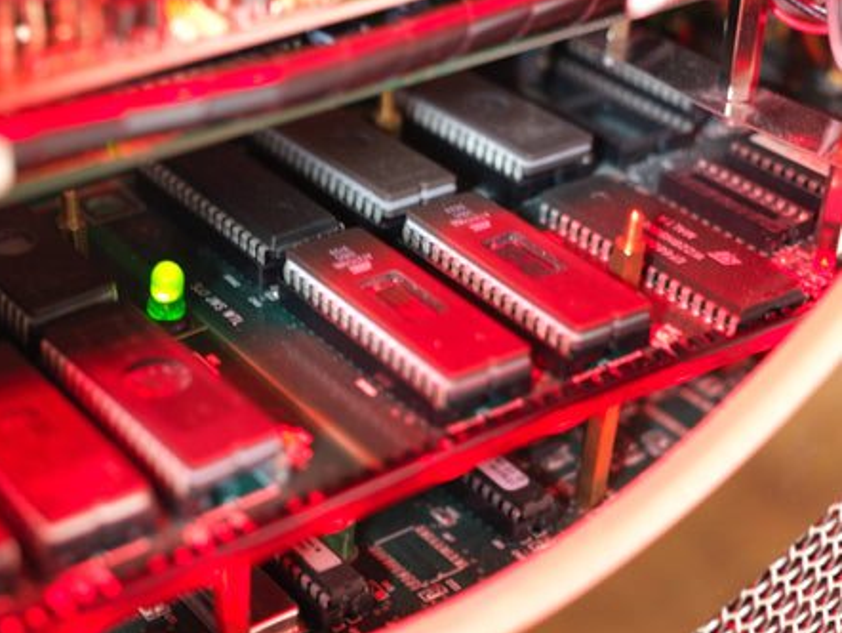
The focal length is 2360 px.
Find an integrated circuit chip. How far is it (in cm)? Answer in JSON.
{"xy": [673, 252], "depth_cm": 30.8}
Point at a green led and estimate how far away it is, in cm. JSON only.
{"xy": [166, 292], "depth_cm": 28.8}
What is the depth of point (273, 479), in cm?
26.8
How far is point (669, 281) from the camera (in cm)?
30.2
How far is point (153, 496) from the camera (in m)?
0.26
